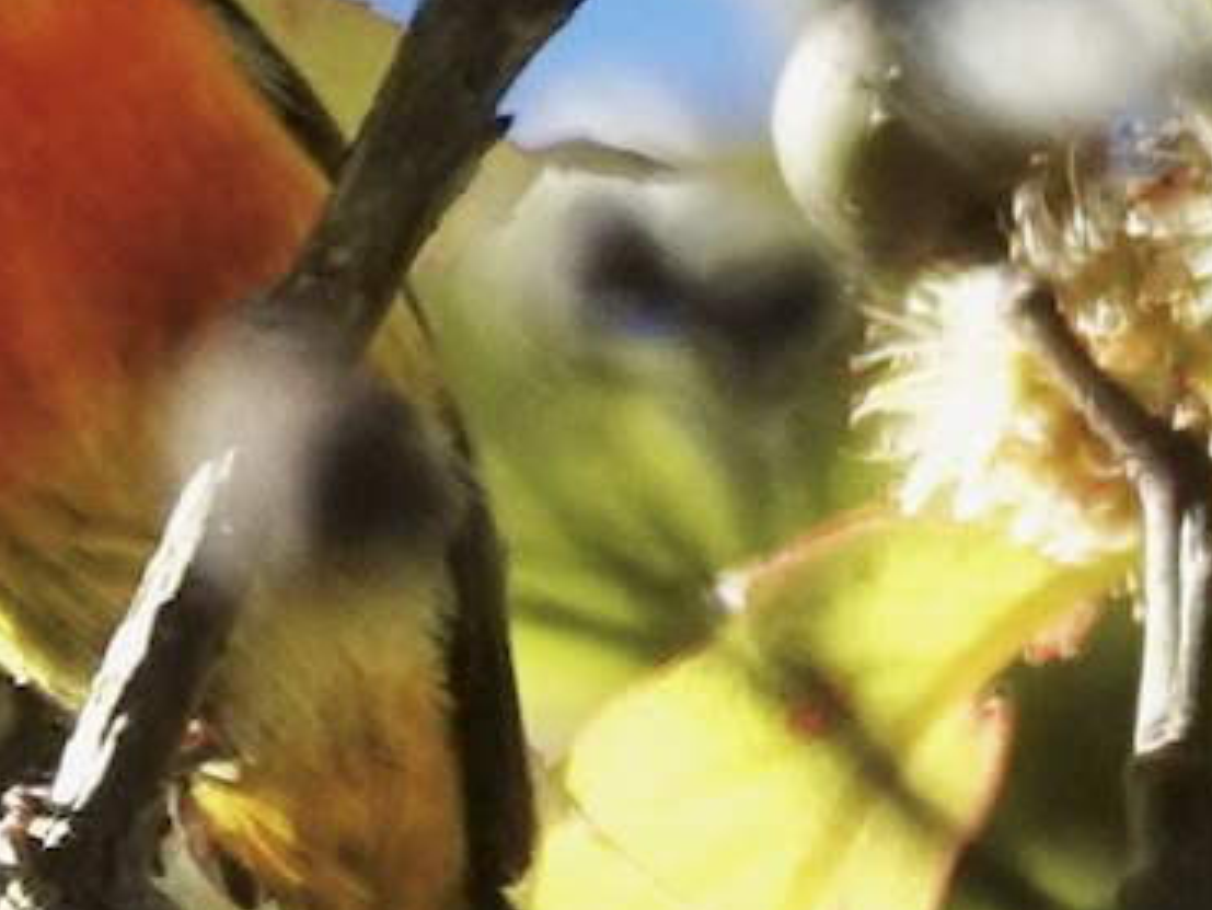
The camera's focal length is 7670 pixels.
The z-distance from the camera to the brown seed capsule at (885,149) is 12.7 in.
